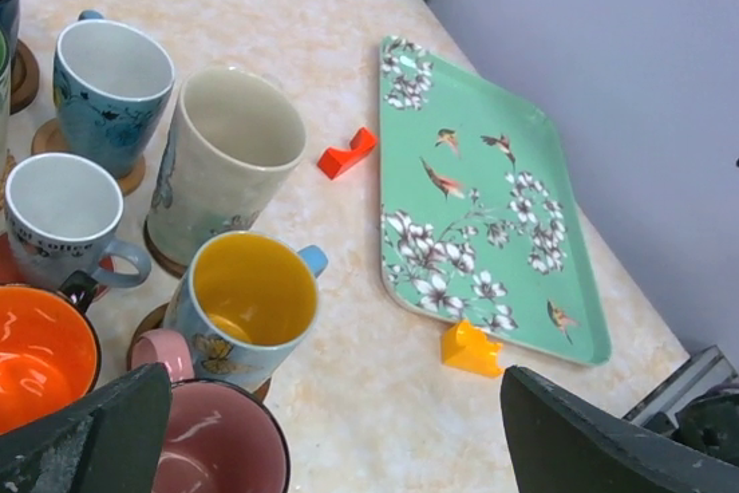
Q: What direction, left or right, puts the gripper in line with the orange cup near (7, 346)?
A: left
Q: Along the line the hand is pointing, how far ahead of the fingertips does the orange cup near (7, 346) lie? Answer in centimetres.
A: approx. 13.1 cm
